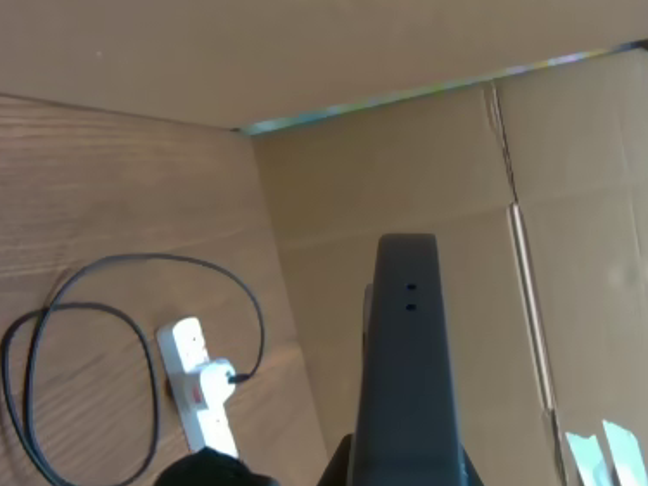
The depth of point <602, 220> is 89.7cm.
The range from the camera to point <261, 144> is 106.3cm.
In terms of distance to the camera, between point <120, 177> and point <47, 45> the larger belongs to point <120, 177>.
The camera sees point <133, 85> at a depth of 59.2cm.
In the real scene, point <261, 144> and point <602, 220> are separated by 62.0cm, point to point.
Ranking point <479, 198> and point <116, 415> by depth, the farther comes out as point <479, 198>.
